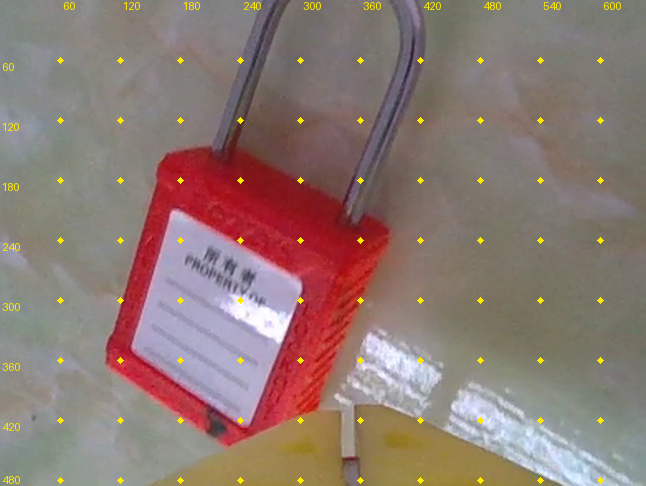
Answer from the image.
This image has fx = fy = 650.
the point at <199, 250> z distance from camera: 11.1 cm.
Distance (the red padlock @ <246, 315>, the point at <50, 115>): 7.3 cm.
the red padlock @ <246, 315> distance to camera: 11.0 cm.
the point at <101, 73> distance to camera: 13.6 cm.
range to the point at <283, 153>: 12.3 cm.
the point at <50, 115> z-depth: 14.5 cm.
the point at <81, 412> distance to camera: 16.1 cm.
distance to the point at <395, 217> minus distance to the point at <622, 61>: 2.1 cm.
